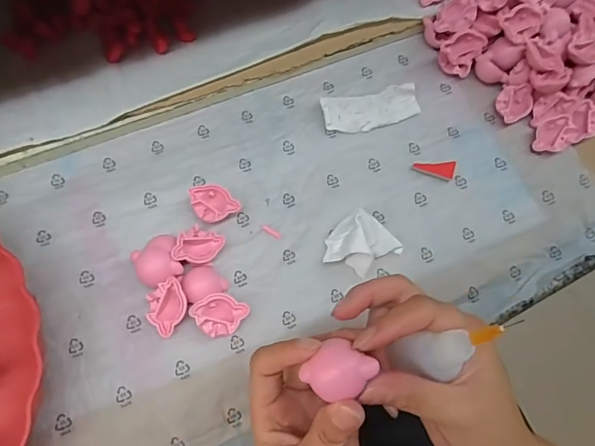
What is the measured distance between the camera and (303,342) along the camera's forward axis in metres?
0.204

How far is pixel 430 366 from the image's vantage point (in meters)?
0.206

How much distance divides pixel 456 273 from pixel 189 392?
20.6cm

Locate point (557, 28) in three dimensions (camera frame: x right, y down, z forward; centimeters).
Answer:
(21.5, -16.1, 35.5)

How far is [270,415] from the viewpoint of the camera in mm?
226

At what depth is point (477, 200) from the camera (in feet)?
1.122

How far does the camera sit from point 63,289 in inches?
11.59

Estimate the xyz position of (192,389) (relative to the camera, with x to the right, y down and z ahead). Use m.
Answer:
(-0.068, 0.108, 0.279)

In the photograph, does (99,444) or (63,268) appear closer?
(99,444)

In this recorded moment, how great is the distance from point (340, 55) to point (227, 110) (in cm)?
11.2

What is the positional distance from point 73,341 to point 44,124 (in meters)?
0.166

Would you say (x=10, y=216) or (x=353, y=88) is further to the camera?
(x=353, y=88)

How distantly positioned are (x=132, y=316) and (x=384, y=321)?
0.585 feet

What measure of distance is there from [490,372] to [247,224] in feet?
0.616

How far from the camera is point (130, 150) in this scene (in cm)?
34.1

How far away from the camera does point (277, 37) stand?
36.9 cm

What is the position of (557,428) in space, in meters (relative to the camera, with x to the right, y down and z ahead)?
(0.950, 0.750, 1.566)

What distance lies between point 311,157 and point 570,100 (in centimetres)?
22.3

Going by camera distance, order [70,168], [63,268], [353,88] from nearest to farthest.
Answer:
1. [63,268]
2. [70,168]
3. [353,88]

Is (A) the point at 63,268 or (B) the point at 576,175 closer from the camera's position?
(A) the point at 63,268

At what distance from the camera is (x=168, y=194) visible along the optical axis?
1.074 feet

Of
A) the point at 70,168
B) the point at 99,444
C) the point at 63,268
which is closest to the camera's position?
the point at 99,444

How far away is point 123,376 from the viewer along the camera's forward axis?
0.906ft
